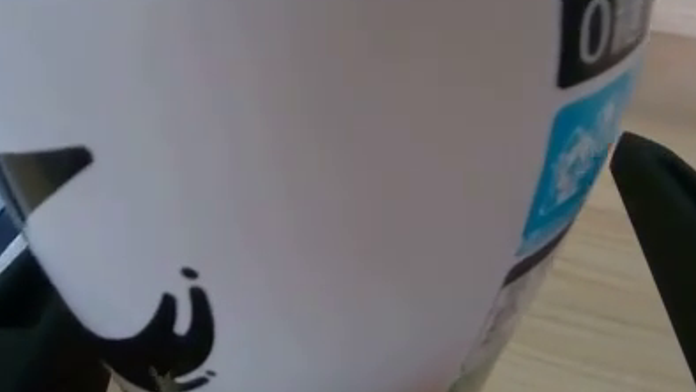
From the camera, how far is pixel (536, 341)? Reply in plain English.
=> It's about 21.5 cm away.
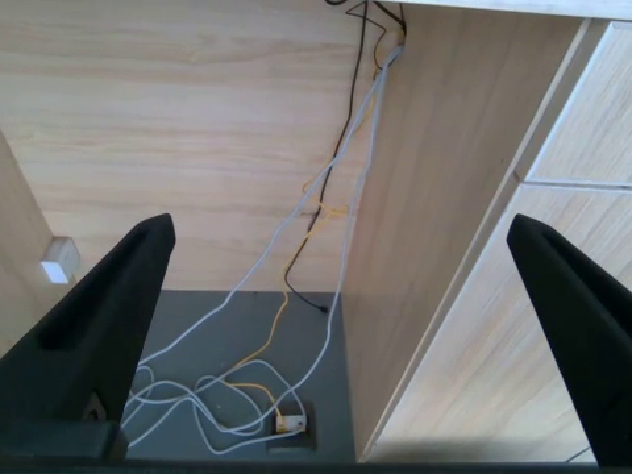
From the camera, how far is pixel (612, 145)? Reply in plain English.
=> It's about 31.9 cm away.
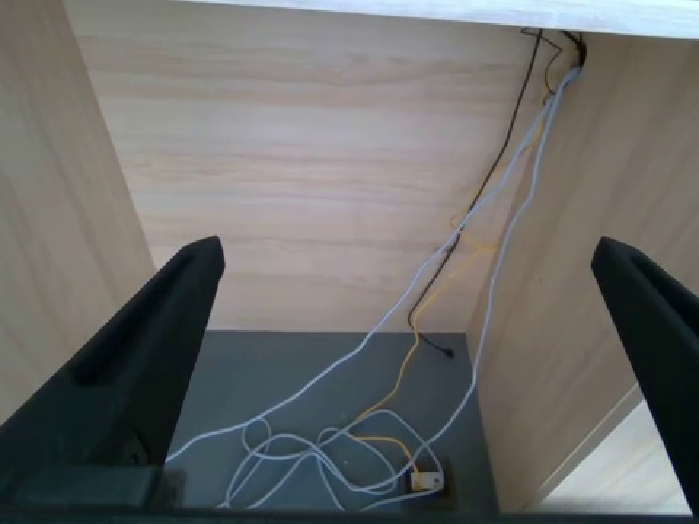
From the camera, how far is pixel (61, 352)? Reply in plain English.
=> It's about 68.8 cm away.
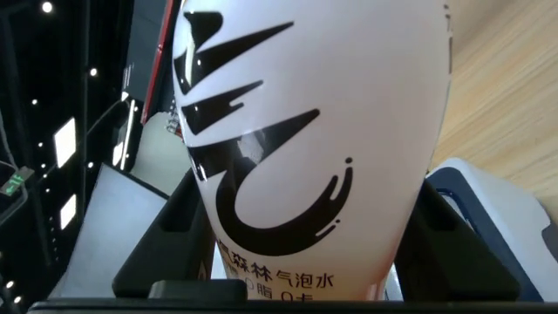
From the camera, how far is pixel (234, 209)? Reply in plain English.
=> It's about 7.3 cm away.
